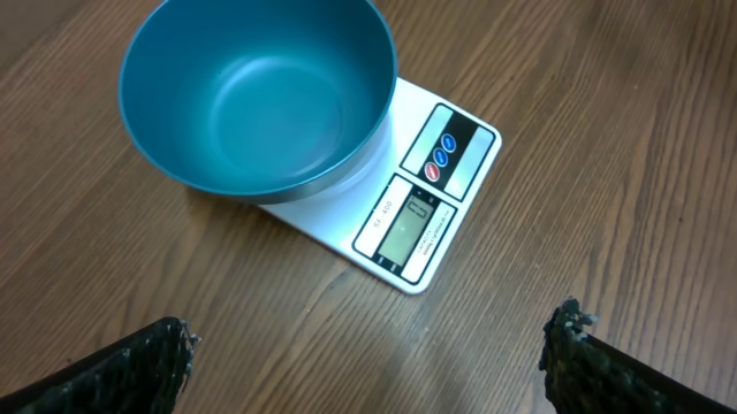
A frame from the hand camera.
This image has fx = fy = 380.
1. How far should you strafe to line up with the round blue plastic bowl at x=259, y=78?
Left: 8.6 cm.
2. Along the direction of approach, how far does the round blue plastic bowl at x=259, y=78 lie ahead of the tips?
23.5 cm.
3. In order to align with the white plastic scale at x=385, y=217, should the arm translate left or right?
Right.
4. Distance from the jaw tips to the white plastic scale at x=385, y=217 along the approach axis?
17.5 cm.
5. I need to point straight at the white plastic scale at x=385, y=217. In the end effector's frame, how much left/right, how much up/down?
Right: 1.2 cm, down: 5.6 cm.
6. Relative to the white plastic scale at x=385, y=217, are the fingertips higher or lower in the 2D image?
Lower.
